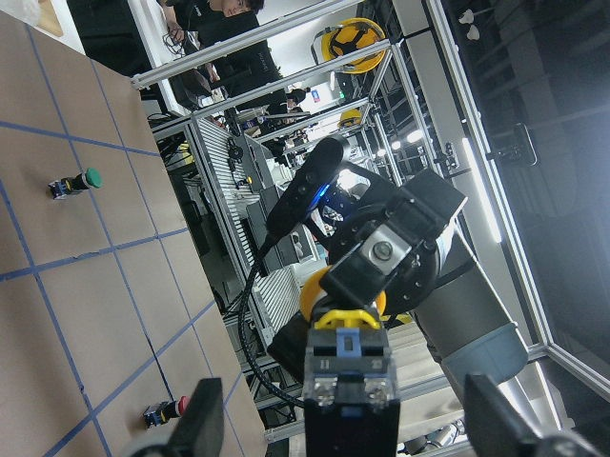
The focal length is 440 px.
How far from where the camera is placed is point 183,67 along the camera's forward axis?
51.64 inches

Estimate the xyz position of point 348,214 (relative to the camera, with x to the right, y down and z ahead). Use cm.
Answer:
(2.9, -1.1, 31.4)

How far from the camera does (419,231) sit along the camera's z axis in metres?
0.23

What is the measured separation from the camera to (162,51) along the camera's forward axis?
80.86 inches

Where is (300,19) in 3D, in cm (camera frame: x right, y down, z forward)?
(-2.0, -61.0, 127.8)

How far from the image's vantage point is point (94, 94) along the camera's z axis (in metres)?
1.06

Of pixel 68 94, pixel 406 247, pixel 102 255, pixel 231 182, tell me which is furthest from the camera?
pixel 231 182

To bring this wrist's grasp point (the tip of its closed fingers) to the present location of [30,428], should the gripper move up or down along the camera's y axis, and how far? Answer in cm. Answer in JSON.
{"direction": "down", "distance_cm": 19.7}

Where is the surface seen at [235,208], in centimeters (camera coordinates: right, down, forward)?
(-34.2, -10.6, 210.2)

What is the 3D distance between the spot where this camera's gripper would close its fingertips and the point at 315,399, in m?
0.02

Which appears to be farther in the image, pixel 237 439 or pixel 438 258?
pixel 237 439

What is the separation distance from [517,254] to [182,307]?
1.02 m

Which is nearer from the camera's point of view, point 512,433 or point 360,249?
point 512,433

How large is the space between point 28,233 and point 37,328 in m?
0.15

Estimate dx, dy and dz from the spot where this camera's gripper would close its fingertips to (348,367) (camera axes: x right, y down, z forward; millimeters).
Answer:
(5, 3, 34)

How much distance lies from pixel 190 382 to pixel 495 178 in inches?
41.91

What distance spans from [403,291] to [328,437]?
0.403 ft

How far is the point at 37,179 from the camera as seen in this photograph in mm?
745

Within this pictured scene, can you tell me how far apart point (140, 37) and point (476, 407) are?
6.939 ft

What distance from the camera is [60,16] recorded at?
1.20 metres

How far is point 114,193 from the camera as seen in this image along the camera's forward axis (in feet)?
3.25

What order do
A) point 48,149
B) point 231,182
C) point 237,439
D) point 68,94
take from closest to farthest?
point 48,149 < point 68,94 < point 237,439 < point 231,182

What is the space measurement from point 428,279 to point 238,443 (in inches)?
43.16

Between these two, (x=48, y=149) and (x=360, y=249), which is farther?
(x=48, y=149)

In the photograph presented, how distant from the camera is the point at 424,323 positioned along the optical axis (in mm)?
413

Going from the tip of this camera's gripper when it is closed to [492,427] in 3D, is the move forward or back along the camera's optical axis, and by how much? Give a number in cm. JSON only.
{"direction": "back", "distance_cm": 2.9}

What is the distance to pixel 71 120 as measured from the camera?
0.92 m
